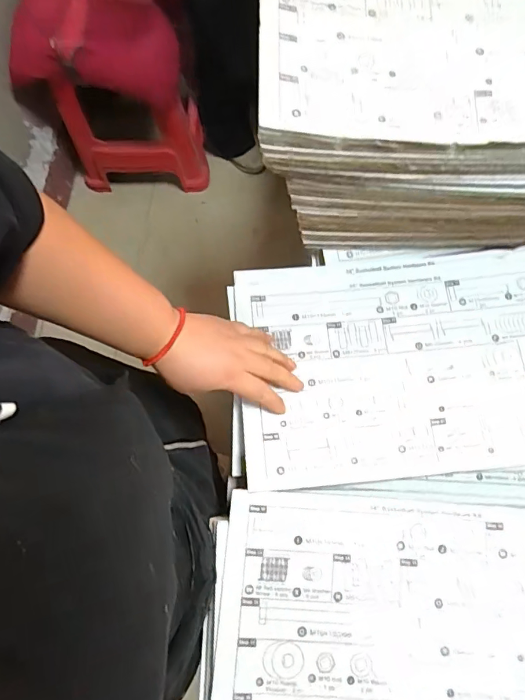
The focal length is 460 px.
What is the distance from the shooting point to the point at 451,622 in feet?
1.43

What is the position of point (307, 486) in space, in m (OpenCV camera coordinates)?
(0.049, 0.142, 0.479)

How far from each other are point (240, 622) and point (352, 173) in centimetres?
45.2

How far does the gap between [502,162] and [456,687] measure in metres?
0.51

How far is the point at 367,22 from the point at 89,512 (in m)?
0.50

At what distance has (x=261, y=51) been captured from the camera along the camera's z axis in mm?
427

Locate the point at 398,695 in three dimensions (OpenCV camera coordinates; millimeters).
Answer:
(130, 325, 426)

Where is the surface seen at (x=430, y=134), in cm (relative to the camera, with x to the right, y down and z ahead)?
(15.8, -20.1, 42.4)

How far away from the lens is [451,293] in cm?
55.2

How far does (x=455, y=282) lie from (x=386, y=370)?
14.5 cm

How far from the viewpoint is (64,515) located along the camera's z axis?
207 millimetres

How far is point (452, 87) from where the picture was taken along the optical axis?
16.85 inches

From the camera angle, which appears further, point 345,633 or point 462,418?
point 462,418

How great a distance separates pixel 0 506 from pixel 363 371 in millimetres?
404

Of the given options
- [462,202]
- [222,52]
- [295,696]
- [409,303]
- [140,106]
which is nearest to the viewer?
[295,696]

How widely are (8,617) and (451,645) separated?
1.367ft

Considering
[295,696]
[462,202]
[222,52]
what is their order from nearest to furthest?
[295,696]
[462,202]
[222,52]

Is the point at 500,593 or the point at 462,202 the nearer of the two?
the point at 500,593

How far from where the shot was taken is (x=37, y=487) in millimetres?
201

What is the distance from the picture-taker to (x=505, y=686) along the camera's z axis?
0.42 metres

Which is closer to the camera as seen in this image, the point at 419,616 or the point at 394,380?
the point at 419,616

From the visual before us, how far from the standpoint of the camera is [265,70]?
423 mm

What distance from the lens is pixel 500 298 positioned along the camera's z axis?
54.4 centimetres
